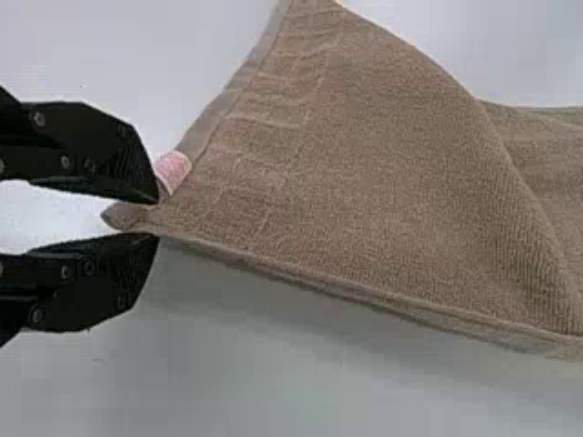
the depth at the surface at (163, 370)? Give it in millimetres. Roughly 170 mm from the viewpoint.
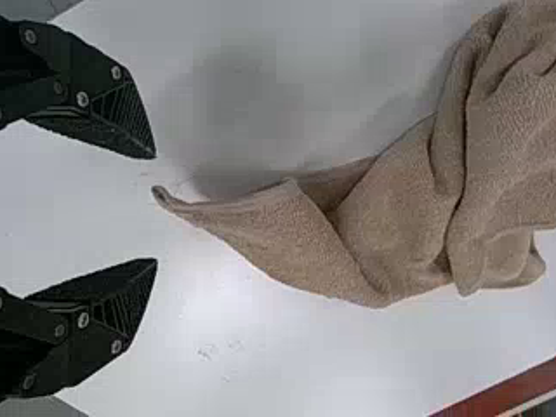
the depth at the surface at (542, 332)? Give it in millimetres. Roughly 461 mm from the viewpoint.
